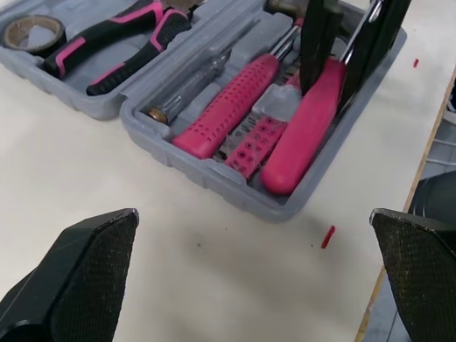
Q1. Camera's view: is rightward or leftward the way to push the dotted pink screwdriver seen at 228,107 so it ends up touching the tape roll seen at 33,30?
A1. leftward

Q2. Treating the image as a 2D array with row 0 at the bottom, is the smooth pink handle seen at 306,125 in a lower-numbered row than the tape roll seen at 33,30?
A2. yes

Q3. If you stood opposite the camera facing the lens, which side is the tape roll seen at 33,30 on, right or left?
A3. right

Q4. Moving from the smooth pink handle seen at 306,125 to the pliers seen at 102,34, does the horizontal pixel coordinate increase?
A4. no

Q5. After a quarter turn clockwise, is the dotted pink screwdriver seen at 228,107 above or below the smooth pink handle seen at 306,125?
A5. above

